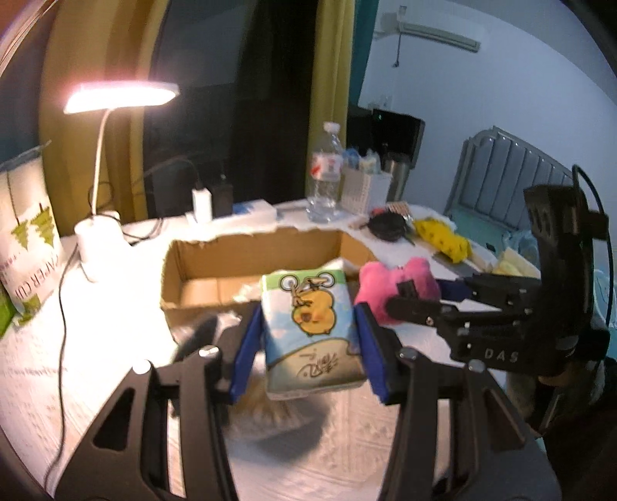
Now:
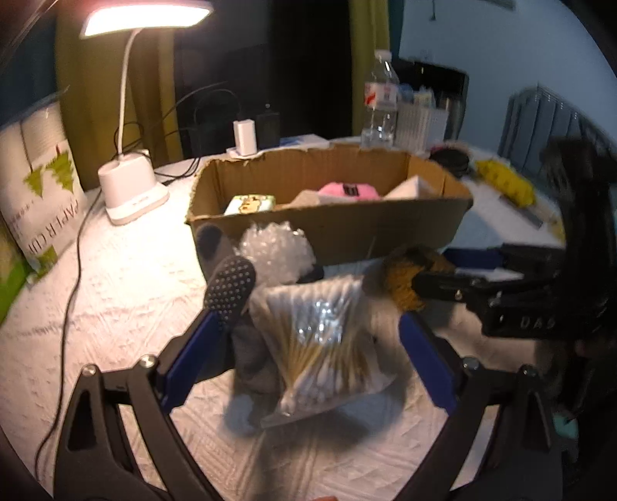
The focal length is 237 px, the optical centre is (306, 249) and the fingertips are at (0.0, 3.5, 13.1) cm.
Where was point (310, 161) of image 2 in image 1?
[255, 244]
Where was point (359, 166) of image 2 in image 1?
[295, 246]
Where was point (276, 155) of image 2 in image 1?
[227, 239]
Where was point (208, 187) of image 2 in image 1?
[173, 269]
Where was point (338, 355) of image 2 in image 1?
[266, 404]
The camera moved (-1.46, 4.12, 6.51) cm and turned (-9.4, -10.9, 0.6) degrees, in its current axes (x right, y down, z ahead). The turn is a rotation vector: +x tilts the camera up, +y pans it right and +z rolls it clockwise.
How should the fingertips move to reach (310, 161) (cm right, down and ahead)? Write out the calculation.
In image 1: (255, 244)
Lens distortion: too large to triangulate
Estimated depth ≈ 26.5 cm
Right of the camera ≈ 0.5 cm
Down from the camera ≈ -10.3 cm
From the fingertips = (right, down, depth) - fingertips = (0.5, -10.3, 26.5) - (0.0, 3.5, 13.1) = (0.5, -13.8, 13.4) cm
Between the fingers? no
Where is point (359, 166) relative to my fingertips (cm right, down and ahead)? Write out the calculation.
In image 1: (295, 246)
Lens distortion: too large to triangulate
Estimated depth ≈ 27.9 cm
Right of the camera ≈ 6.7 cm
Down from the camera ≈ -10.4 cm
From the fingertips = (right, down, depth) - fingertips = (6.7, -10.4, 27.9) - (0.0, 3.5, 13.1) = (6.7, -13.9, 14.8) cm
Between the fingers? no
